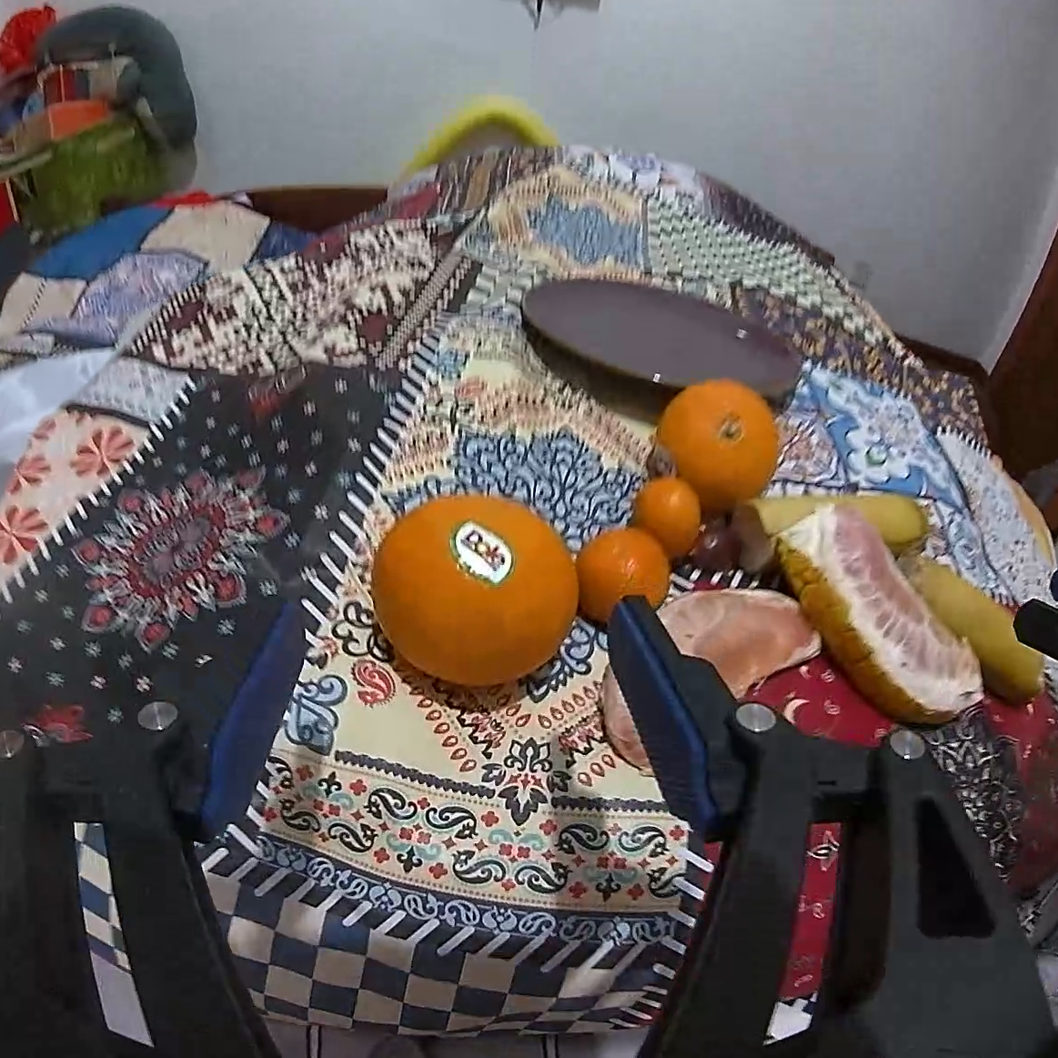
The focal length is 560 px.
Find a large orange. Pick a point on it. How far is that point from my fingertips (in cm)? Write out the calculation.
Where the fingertips would meet: pixel (457, 607), depth ≈ 13.1 cm
Large orange: pixel (474, 579), depth ≈ 15.0 cm
Ahead = object depth - fingertip depth = 15.0 - 13.1 = 1.9 cm
Right of the fingertips ≈ 0.5 cm
Down from the fingertips ≈ -0.3 cm
Total distance = sqrt(ahead^2 + right^2 + down^2) = sqrt(1.9^2 + 0.5^2 + (-0.3)^2) = 2.0 cm
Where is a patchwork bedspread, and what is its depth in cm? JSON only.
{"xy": [444, 859], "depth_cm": 12.8}
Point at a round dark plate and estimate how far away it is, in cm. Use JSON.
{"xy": [646, 333], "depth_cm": 35.8}
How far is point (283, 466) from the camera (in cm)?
24.2
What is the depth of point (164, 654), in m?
0.173
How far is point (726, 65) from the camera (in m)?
1.075
